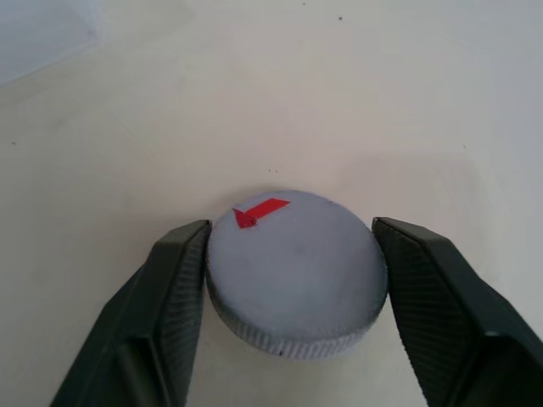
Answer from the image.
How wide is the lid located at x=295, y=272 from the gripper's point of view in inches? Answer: 1.8
